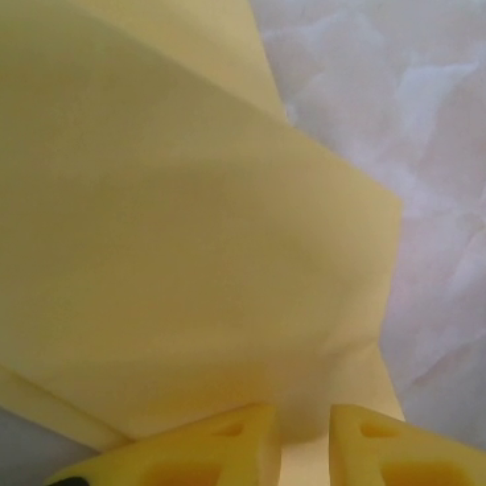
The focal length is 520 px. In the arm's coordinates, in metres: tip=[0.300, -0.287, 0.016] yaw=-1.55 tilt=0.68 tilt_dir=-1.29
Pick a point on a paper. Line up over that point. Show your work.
Paper: pixel (123, 208)
Where the gripper would land: (297, 422)
Offset right in the picture ≈ -0.028 m
Offset up in the picture ≈ 0.045 m
Picture right, in the arm's axes = (cos(yaw), sin(yaw)) = (cos(-1.55), sin(-1.55)) = (0.021, -1.000)
Picture up, in the arm's axes = (-sin(yaw), cos(yaw)) = (1.000, 0.021)
Move = offset right * picture right + offset up * picture up = -0.028 * (0.021, -1.000) + 0.045 * (1.000, 0.021) = (0.044, 0.029) m
New position = tip + move = (0.300, -0.287) + (0.044, 0.029) = (0.344, -0.258) m
Distance to move = sqrt(0.044^2 + 0.029^2) = 0.053 m
Lined up to begin with (within 0.02 m)? 0.053 >= 0.02, so no
